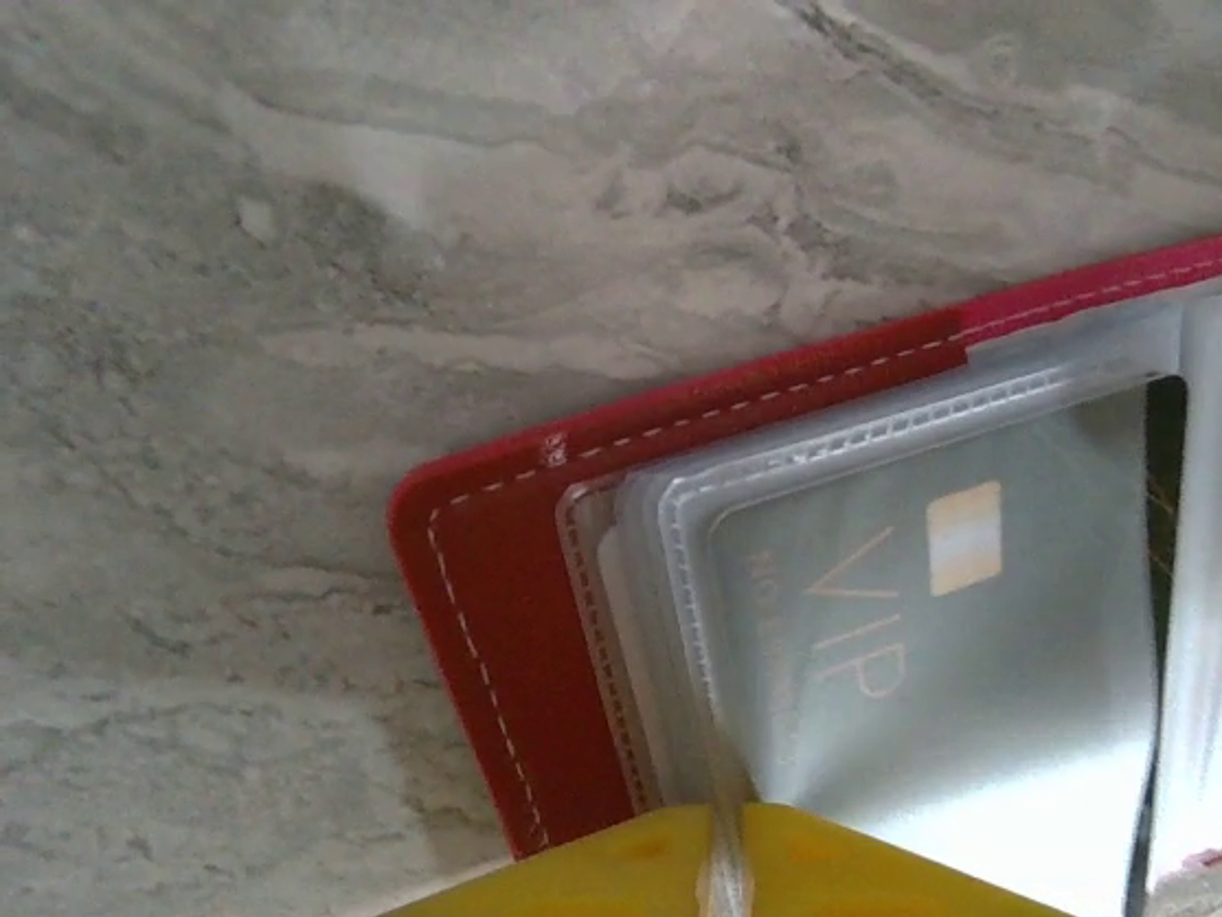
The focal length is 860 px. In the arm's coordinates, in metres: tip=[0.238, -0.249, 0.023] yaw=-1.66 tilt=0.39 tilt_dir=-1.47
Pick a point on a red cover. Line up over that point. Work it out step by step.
Red cover: pixel (474, 536)
Spot straight below the gripper: (691, 793)
Offset right in the image ~ -0.021 m
Offset up in the image ~ 0.038 m
Image right, in the arm's axes = (cos(yaw), sin(yaw)) = (cos(-1.66), sin(-1.66)) = (-0.089, -0.996)
Image up, in the arm's axes = (-sin(yaw), cos(yaw)) = (0.996, -0.089)
Move = offset right * image right + offset up * image up = -0.021 * (-0.089, -0.996) + 0.038 * (0.996, -0.089) = (0.040, 0.018) m
Target = tip + move = (0.238, -0.249) + (0.040, 0.018) = (0.278, -0.231) m
Distance to move = sqrt(0.040**2 + 0.018**2) = 0.044 m
Lined up before moving (within 0.02 m)? 0.044 >= 0.02, so no
